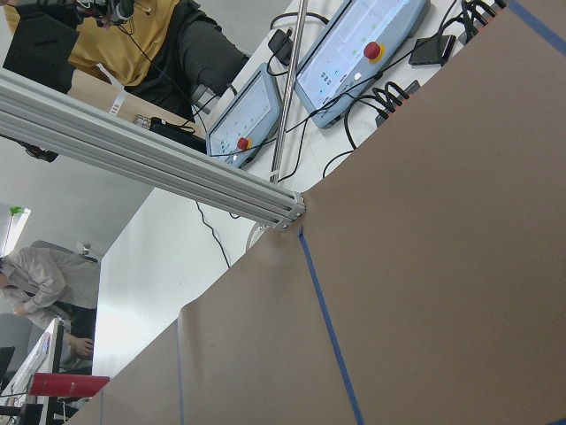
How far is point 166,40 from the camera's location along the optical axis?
149.4 cm

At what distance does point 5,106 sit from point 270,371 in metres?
0.47

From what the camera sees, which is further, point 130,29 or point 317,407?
point 130,29

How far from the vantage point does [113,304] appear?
4.874 ft

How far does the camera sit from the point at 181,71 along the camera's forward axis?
5.057 feet

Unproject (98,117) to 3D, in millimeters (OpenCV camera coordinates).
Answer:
(-209, -106, 462)

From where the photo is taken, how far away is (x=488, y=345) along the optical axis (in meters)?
0.39

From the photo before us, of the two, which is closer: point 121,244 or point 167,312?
point 167,312

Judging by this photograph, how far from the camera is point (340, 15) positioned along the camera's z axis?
859 mm

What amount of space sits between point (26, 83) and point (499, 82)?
50.8 centimetres

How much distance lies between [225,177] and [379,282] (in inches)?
9.58

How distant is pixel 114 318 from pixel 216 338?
0.85 metres

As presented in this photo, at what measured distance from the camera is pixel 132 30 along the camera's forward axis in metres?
1.45

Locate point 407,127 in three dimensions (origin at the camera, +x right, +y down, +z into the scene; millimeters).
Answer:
(163, -110, 540)

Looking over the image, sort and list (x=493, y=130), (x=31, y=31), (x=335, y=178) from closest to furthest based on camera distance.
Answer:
(x=493, y=130)
(x=335, y=178)
(x=31, y=31)

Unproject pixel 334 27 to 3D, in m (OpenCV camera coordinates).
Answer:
(0.107, -0.388, 0.866)

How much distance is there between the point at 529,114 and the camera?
423 millimetres

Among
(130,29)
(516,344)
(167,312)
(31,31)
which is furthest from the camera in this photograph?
(130,29)

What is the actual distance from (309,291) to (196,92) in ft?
4.06

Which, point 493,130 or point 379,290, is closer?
point 493,130

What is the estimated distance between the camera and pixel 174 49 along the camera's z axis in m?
1.49

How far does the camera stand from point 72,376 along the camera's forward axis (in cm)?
125.8

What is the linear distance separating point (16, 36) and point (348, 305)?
980 millimetres
